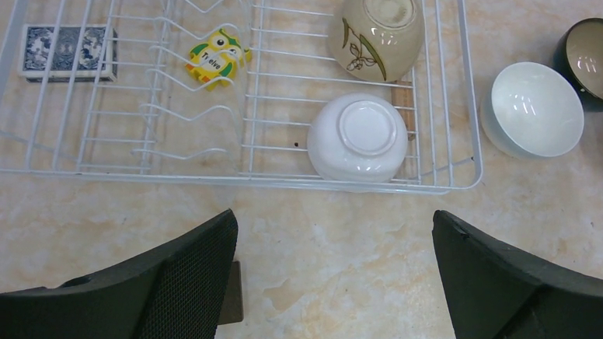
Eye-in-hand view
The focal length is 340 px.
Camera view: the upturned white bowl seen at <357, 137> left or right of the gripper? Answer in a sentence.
In the photo, the upturned white bowl seen at <357, 137> is found to the right of the gripper.
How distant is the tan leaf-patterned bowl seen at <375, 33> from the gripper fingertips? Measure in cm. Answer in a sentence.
The separation between the fingertips and the tan leaf-patterned bowl seen at <375, 33> measures 27.2 cm.
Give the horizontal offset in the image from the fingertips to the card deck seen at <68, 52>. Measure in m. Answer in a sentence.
The left/right displacement of the card deck seen at <68, 52> relative to the tool tip is 0.297 m left.
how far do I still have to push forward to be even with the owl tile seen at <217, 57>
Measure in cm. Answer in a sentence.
Looking down the gripper's axis, the fingertips are behind the owl tile seen at <217, 57> by 27.7 cm.
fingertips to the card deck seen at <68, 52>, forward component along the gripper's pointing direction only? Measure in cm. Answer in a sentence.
Looking down the gripper's axis, the fingertips are behind the card deck seen at <68, 52> by 26.1 cm.
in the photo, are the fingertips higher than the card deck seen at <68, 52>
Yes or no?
No.
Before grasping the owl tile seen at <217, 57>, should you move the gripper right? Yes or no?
no
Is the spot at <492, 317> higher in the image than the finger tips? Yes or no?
No.
